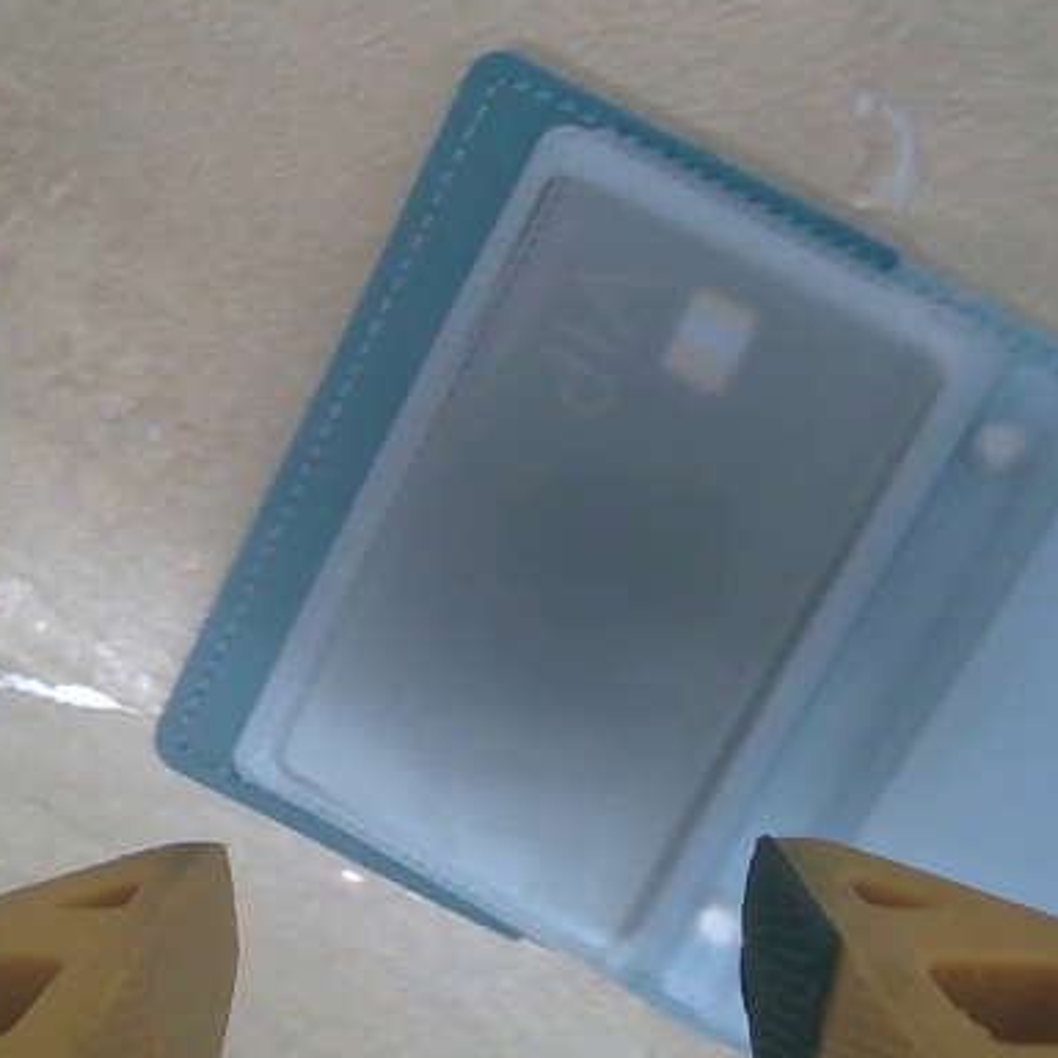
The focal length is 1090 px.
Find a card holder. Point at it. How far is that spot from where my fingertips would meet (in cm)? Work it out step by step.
Where the fingertips would meet: at (497, 891), depth ~ 9.4 cm
Card holder: at (938, 563), depth ~ 14.2 cm
Forward = object depth - fingertip depth = 14.2 - 9.4 = 4.8 cm
Right of the fingertips ~ 5.8 cm
Down from the fingertips ~ -2.6 cm
Total distance = sqrt(forward**2 + right**2 + down**2) = sqrt(4.8**2 + 5.8**2 + (-2.6)**2) = 8.0 cm
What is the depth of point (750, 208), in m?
0.139
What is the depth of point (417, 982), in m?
0.156
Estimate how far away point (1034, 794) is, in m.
0.145
